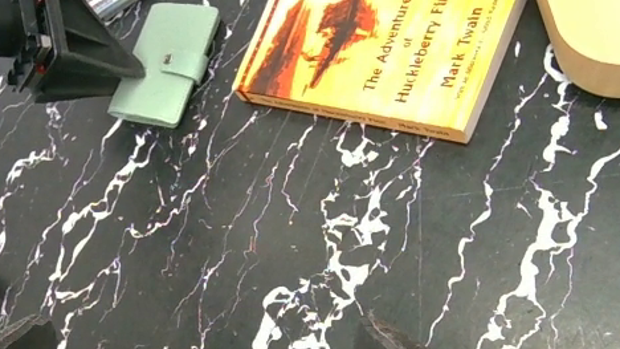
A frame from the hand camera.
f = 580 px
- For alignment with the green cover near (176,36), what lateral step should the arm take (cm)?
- 3.2 centimetres to the left
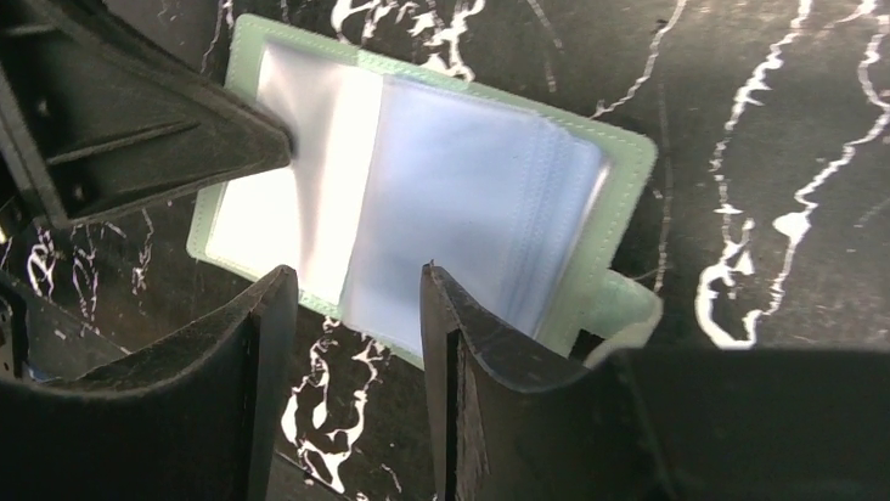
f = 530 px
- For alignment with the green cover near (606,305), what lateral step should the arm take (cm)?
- 7.5 centimetres to the right
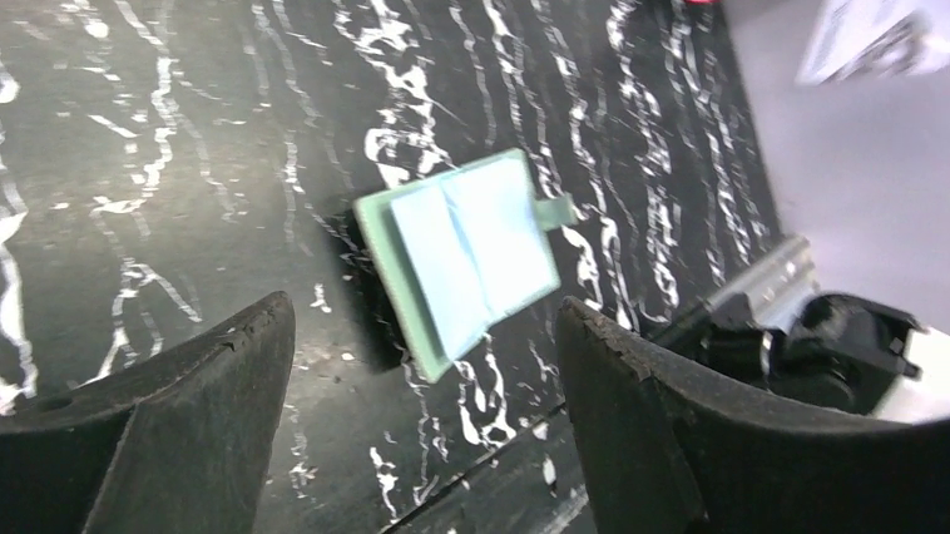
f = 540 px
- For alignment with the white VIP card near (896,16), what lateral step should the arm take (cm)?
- 16.1 centimetres to the right
